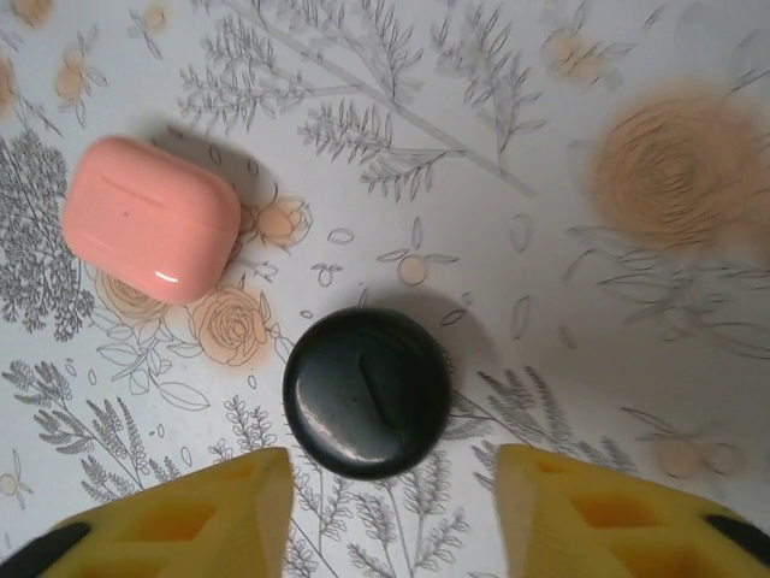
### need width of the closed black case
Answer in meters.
Approx. 0.048 m

